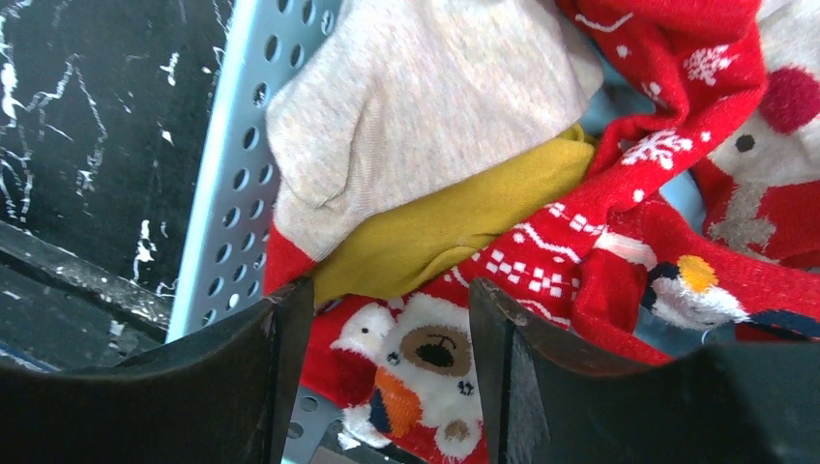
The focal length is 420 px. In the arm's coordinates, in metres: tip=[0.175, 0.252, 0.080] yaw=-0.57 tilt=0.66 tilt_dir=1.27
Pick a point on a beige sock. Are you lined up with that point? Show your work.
Beige sock: at (377, 126)
Going straight down, the gripper lands at: (399, 270)
Error right in the image ≈ -0.003 m
Error up in the image ≈ 0.055 m
Image right, in the arm's axes = (cos(yaw), sin(yaw)) = (cos(-0.57), sin(-0.57)) = (0.842, -0.540)
Image up, in the arm's axes = (-sin(yaw), cos(yaw)) = (0.540, 0.842)
Move = error right * image right + error up * image up = -0.003 * (0.842, -0.540) + 0.055 * (0.540, 0.842) = (0.027, 0.048) m
Target = tip + move = (0.175, 0.252) + (0.027, 0.048) = (0.202, 0.300) m
Length of the move = sqrt(0.027^2 + 0.048^2) = 0.055 m
Lined up (within 0.02 m)? 0.055 >= 0.02, so no
